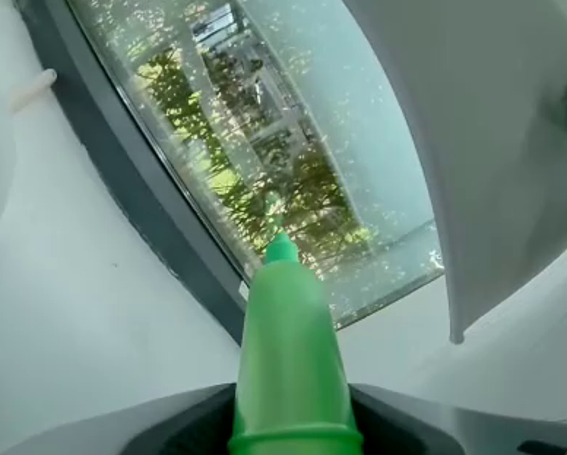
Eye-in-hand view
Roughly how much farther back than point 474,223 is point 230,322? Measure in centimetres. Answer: 11 cm farther.
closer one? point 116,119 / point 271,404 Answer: Pretty sure it's point 271,404.
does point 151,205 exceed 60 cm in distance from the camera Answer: No.
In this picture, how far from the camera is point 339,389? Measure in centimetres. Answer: 8 cm, roughly.
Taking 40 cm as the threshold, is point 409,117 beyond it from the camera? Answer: No.
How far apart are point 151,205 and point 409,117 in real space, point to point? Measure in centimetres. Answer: It's about 29 cm.
